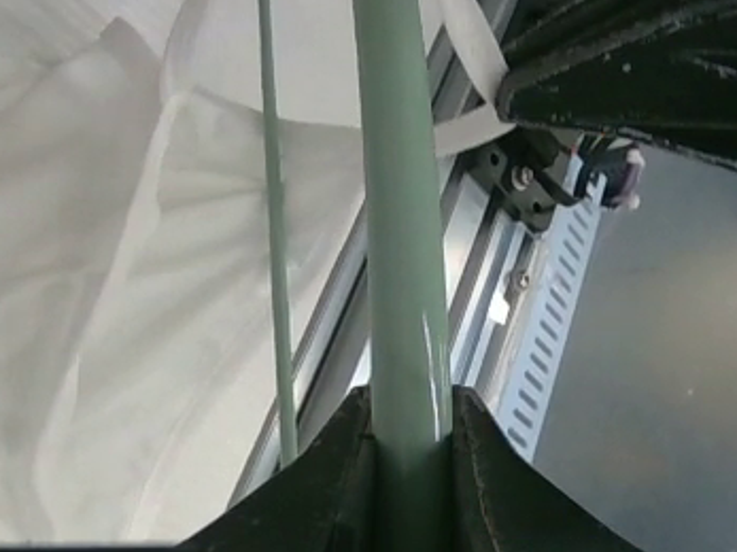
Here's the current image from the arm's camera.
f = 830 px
the surface at (62,444) camera distance - 26.1 centimeters.
the surface at (540,449) depth estimate - 43.0 centimeters.
further back: the surface at (593,391) or the surface at (697,260) - The surface at (697,260).
measured depth of the surface at (71,115) - 27.8 centimeters.
distance the surface at (62,444) to the surface at (71,115) - 10.7 centimeters.
larger camera distance the surface at (13,202) or the surface at (224,521) - The surface at (13,202).
the surface at (224,521) → the surface at (593,391) length - 41.1 centimeters.
measured distance the surface at (540,449) to the surface at (697,260) - 23.7 centimeters.
